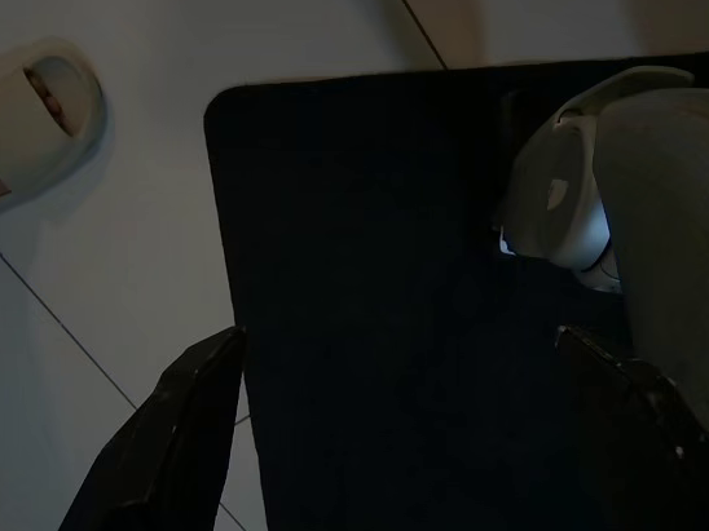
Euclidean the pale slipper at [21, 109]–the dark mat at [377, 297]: 0.392 meters.
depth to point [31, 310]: 0.577 meters.
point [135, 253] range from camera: 0.561 meters.
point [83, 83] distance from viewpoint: 0.496 meters.
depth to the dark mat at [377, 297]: 0.585 meters.
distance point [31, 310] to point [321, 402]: 0.345 meters.
